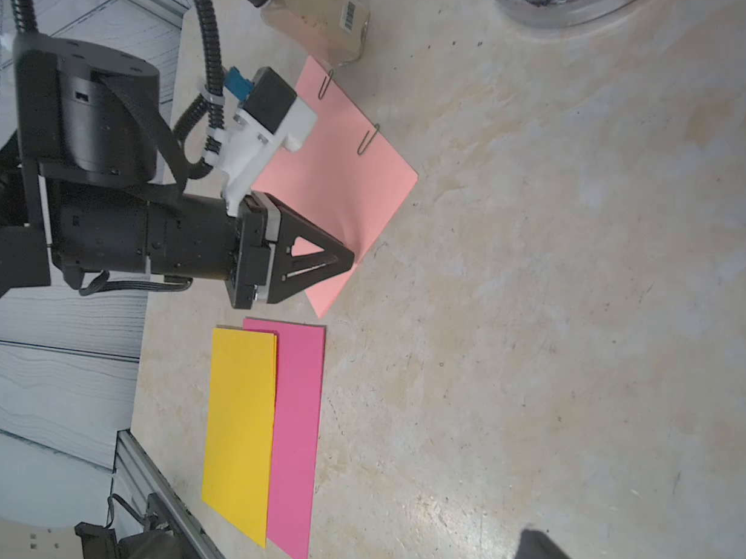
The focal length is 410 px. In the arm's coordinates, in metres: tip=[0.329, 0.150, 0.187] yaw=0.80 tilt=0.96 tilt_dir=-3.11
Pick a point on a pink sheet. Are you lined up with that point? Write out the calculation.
Pink sheet: pixel (298, 337)
Where the gripper would land if it went straight down: (589, 448)
Gap right in the picture ~ -0.249 m
Gap up in the picture ~ 0.065 m
Picture right, in the arm's axes = (cos(yaw), sin(yaw)) = (cos(0.80), sin(0.80)) = (0.697, 0.717)
Picture up, in the arm's axes = (-sin(yaw), cos(yaw)) = (-0.717, 0.697)
Move = gap right * picture right + gap up * picture up = -0.249 * (0.697, 0.717) + 0.065 * (-0.717, 0.697) = (-0.220, -0.133) m
Target = tip + move = (0.329, 0.150) + (-0.220, -0.133) = (0.109, 0.017) m
Length of the move = sqrt((-0.220)**2 + (-0.133)**2) = 0.257 m
Lined up (within 0.02 m)? 0.257 >= 0.02, so no
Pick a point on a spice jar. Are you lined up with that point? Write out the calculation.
Spice jar: pixel (306, 5)
Where the gripper would land if it went straight down: (589, 448)
Gap right in the picture ~ -0.154 m
Gap up in the picture ~ 0.296 m
Picture right, in the arm's axes = (cos(yaw), sin(yaw)) = (cos(0.80), sin(0.80)) = (0.697, 0.717)
Picture up, in the arm's axes = (-sin(yaw), cos(yaw)) = (-0.717, 0.697)
Move = gap right * picture right + gap up * picture up = -0.154 * (0.697, 0.717) + 0.296 * (-0.717, 0.697) = (-0.320, 0.096) m
Target = tip + move = (0.329, 0.150) + (-0.320, 0.096) = (0.009, 0.246) m
Length of the move = sqrt((-0.320)**2 + 0.096**2) = 0.334 m
Lined up (within 0.02 m)? 0.334 >= 0.02, so no
